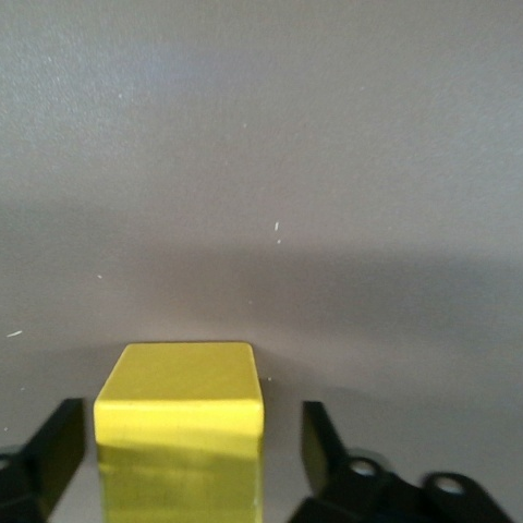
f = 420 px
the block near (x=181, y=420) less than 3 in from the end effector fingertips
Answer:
Yes
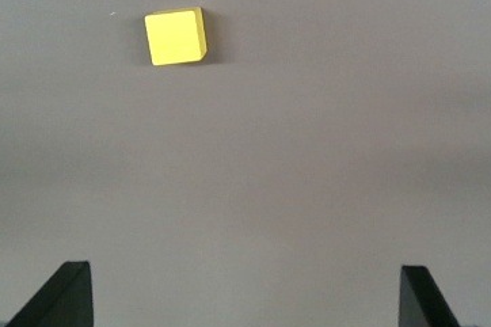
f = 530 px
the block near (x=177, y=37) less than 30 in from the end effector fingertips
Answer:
Yes
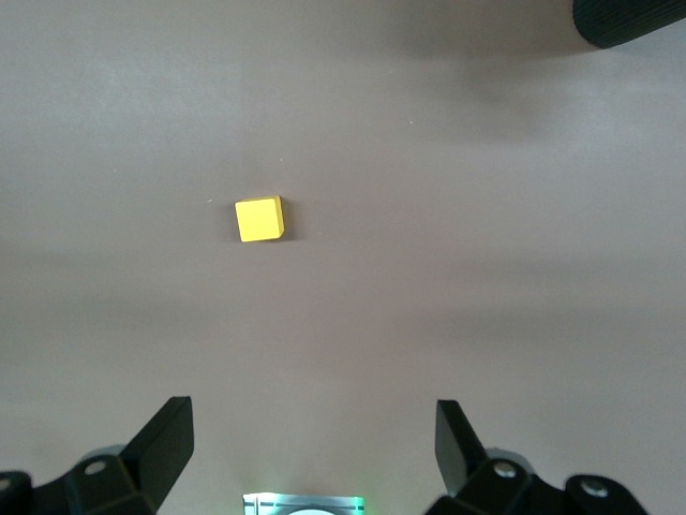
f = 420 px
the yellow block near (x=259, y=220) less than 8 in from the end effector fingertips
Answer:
No
